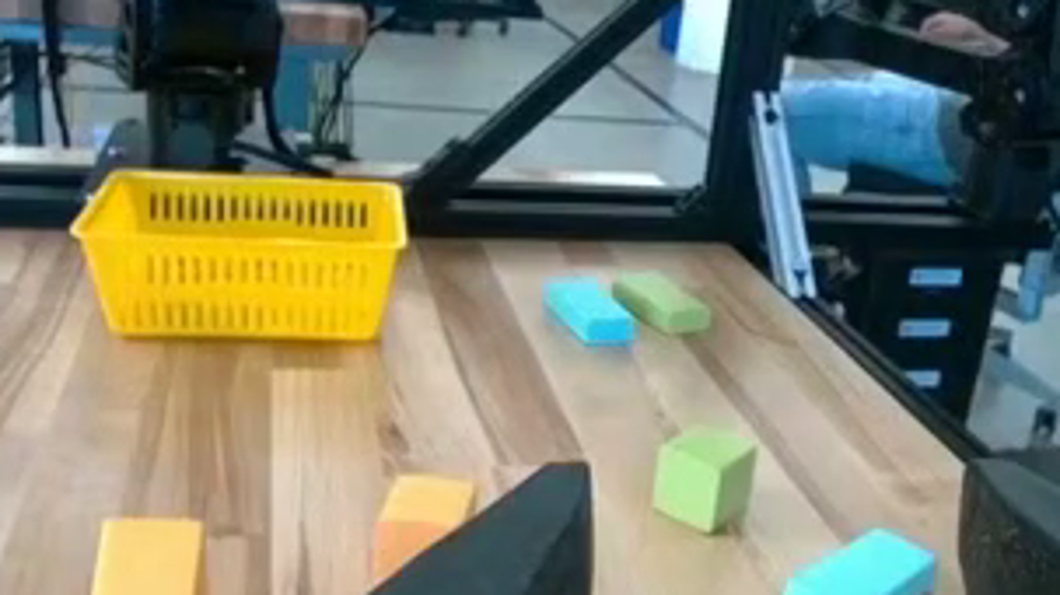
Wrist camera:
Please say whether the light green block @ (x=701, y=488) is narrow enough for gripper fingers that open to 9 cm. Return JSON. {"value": true}
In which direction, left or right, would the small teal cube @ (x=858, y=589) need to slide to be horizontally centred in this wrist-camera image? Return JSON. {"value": "left"}
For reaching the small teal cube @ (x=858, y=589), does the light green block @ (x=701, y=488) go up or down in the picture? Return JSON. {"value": "down"}
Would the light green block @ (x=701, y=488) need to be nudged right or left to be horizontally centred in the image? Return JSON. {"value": "left"}
